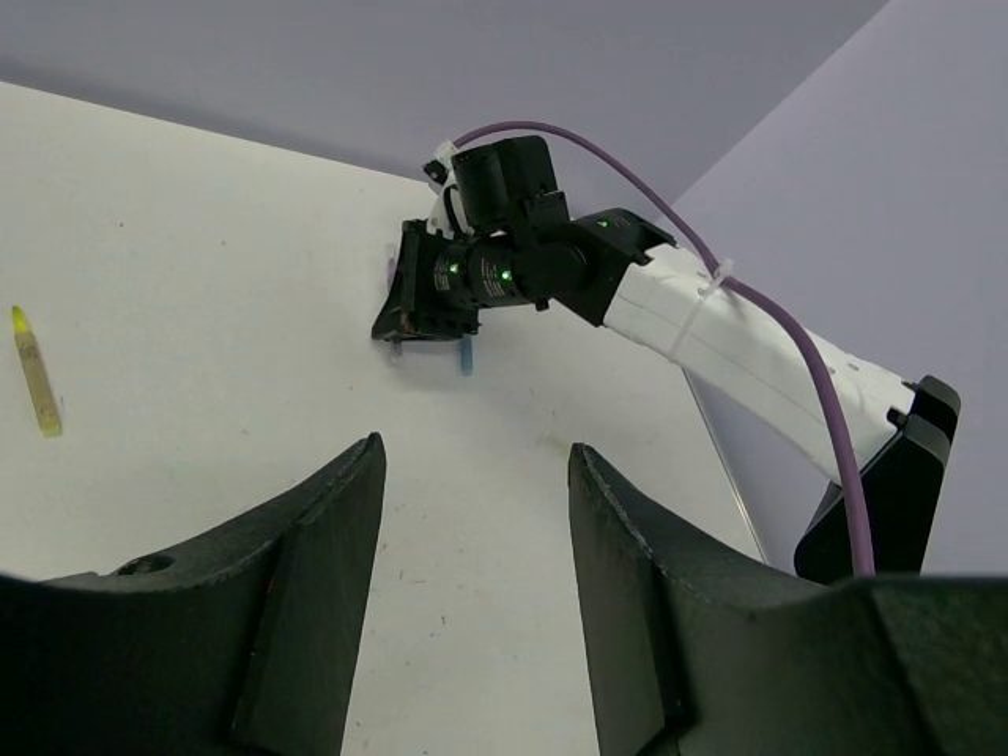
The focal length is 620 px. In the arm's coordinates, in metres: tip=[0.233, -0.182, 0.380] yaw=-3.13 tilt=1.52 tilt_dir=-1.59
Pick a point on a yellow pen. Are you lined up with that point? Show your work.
Yellow pen: at (48, 416)
Spot straight below the gripper: (186, 685)
Gap right in the picture ≈ -0.141 m
Gap up in the picture ≈ 0.156 m
Picture right, in the arm's axes = (cos(yaw), sin(yaw)) = (cos(-3.13), sin(-3.13)) = (-1.000, -0.012)
Picture up, in the arm's axes = (-sin(yaw), cos(yaw)) = (0.012, -1.000)
Move = gap right × picture right + gap up × picture up = -0.141 × (-1.000, -0.012) + 0.156 × (0.012, -1.000) = (0.143, -0.154) m
New position = tip + move = (0.233, -0.182) + (0.143, -0.154) = (0.376, -0.336) m
Length of the move = √(0.143² + (-0.154)²) = 0.210 m
Lined up (within 0.02 m)? 0.210 ≥ 0.02, so no
